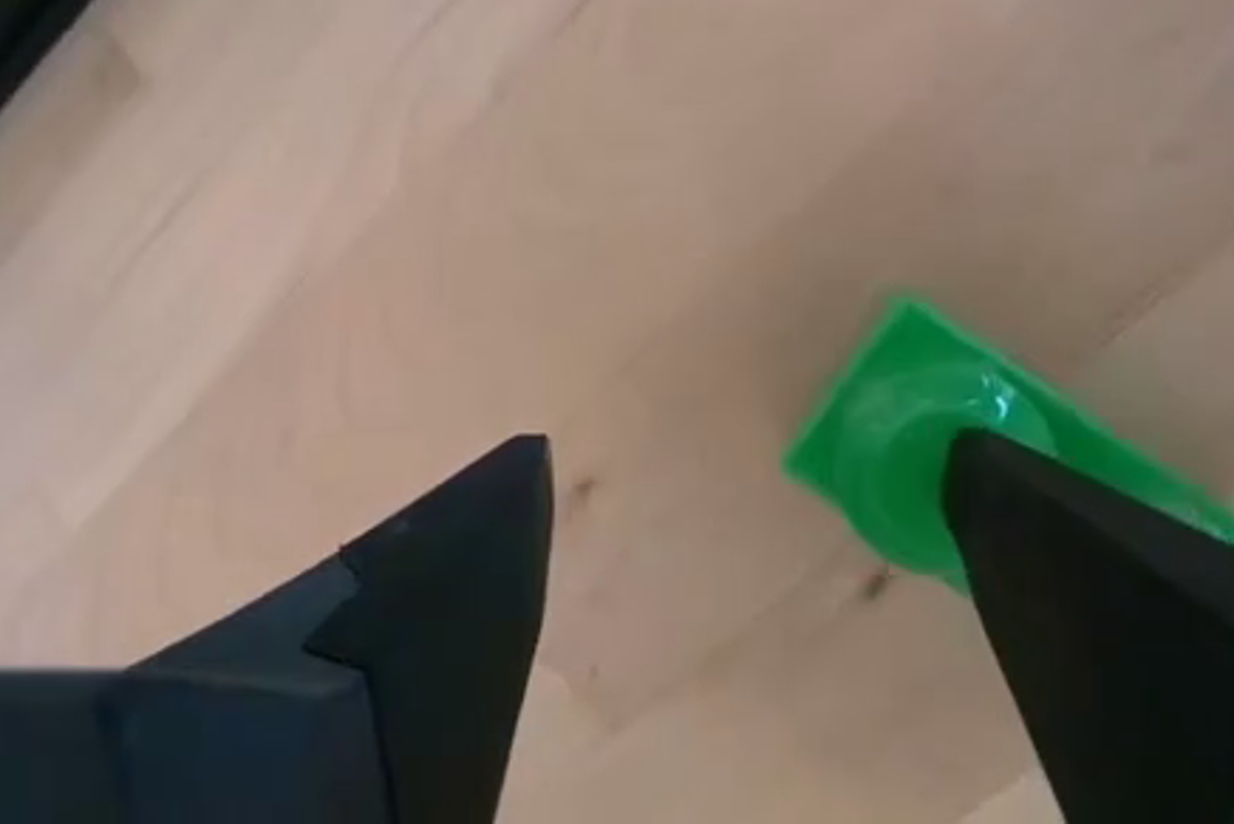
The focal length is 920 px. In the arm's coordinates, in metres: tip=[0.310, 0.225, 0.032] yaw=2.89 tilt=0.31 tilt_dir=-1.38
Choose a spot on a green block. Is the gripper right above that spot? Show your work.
Green block: pixel (890, 445)
Where the gripper would land: (766, 432)
Offset right in the picture ~ 0.017 m
Offset up in the picture ~ 0.003 m
Picture right, in the arm's axes = (cos(yaw), sin(yaw)) = (cos(2.89), sin(2.89)) = (-0.969, 0.249)
Picture up, in the arm's axes = (-sin(yaw), cos(yaw)) = (-0.249, -0.969)
Move = offset right * picture right + offset up * picture up = 0.017 * (-0.969, 0.249) + 0.003 * (-0.249, -0.969) = (-0.017, 0.001) m
Target = tip + move = (0.310, 0.225) + (-0.017, 0.001) = (0.293, 0.226) m
Length of the move = sqrt((-0.017)**2 + 0.001**2) = 0.017 m
Lined up (within 0.02 m)? 0.017 < 0.02, so yes
